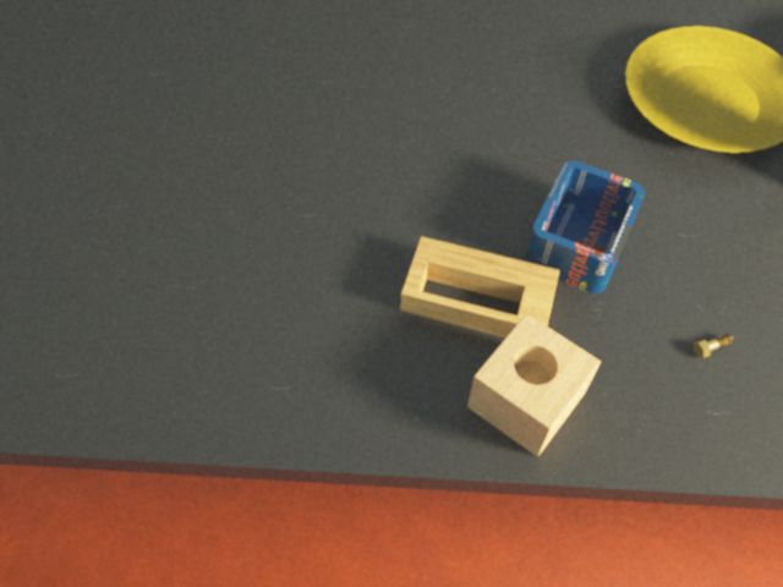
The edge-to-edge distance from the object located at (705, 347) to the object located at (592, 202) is 8.2 cm.
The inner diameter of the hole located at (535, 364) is 3.2 cm.
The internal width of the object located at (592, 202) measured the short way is 5.7 cm.
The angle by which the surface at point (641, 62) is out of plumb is 61°.
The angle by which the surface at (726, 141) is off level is 27°.
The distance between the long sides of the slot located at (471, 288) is 2.9 cm.
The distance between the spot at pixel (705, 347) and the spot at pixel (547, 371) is 13.3 cm.
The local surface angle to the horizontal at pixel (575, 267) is 90°.
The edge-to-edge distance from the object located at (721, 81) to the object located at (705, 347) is 18.4 cm.
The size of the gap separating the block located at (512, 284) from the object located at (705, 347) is 11.6 cm.
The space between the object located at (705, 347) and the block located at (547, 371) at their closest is 9.8 cm.
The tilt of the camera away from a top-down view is 32°.
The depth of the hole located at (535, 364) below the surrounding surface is 2.6 cm.
